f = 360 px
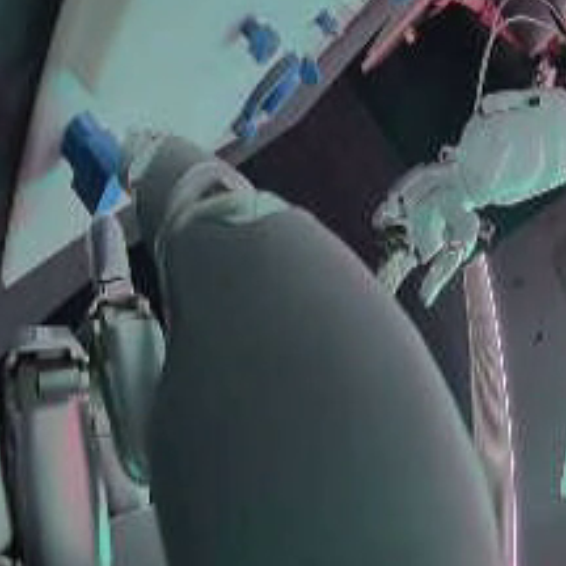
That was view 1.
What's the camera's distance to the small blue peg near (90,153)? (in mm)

Roughly 104 millimetres

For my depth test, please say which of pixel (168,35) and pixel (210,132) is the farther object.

Pixel (210,132)

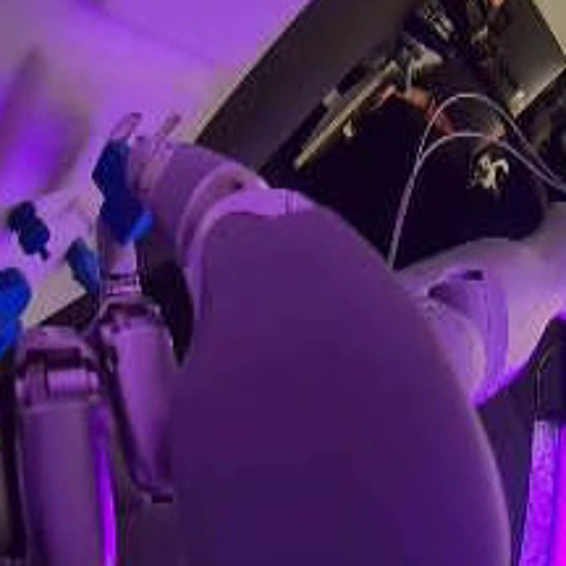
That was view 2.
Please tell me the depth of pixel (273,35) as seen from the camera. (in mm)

Roughly 192 millimetres

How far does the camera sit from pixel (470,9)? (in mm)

Roughly 440 millimetres

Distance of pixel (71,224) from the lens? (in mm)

Roughly 172 millimetres

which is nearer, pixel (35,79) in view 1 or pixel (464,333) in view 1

Pixel (35,79) in view 1

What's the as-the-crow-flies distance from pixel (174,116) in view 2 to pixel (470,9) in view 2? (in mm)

Roughly 503 millimetres

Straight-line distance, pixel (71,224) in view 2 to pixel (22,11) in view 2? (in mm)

Roughly 129 millimetres

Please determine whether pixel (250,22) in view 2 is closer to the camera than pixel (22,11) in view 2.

No

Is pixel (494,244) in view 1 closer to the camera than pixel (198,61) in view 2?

No

